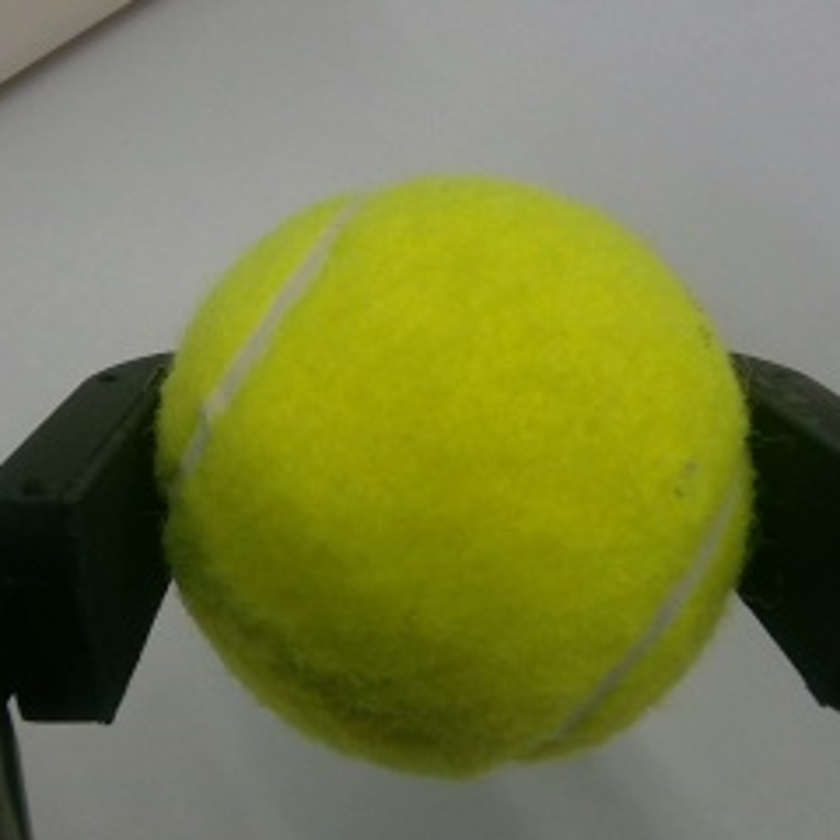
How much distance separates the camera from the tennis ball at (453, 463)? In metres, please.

0.071 metres

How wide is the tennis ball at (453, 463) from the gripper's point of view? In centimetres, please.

6.4 centimetres

